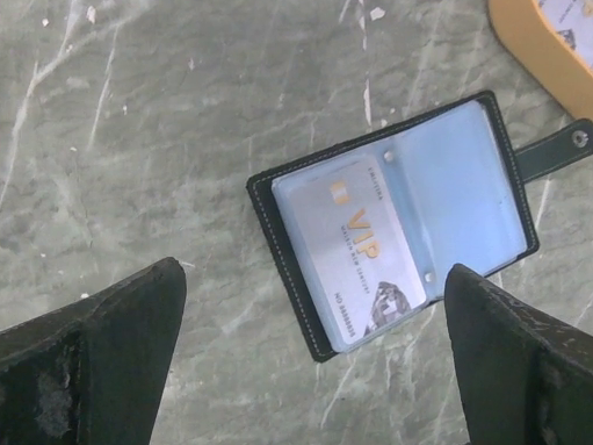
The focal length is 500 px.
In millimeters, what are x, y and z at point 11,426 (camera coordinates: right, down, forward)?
(-40, 28, 73)

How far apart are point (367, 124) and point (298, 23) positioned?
0.06 m

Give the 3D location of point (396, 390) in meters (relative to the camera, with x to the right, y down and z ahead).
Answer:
(0.058, 0.097, 0.286)

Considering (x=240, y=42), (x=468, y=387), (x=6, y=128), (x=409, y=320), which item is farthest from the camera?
(x=409, y=320)

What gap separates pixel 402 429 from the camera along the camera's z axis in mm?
288

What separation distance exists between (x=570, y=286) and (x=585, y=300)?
0.054 ft

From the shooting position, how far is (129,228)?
0.805 ft

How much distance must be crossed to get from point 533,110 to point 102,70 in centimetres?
24.6

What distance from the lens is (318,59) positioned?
0.27 meters

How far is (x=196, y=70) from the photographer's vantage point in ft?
0.82

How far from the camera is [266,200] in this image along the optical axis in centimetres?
25.2

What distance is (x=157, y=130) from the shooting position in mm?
246

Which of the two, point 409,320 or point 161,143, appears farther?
point 409,320

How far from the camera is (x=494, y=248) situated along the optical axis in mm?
286

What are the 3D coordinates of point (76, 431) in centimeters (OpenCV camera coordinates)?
(-3.8, 3.6, 9.0)

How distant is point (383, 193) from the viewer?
0.27 m

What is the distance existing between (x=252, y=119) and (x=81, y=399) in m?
0.19

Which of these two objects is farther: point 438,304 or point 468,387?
point 438,304

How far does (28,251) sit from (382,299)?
17.2cm

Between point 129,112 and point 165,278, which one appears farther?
point 129,112

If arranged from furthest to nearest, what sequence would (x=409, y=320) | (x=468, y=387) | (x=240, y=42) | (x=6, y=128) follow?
(x=409, y=320), (x=240, y=42), (x=6, y=128), (x=468, y=387)

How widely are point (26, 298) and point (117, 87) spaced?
0.10m

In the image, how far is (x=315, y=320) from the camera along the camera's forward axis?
0.26 metres
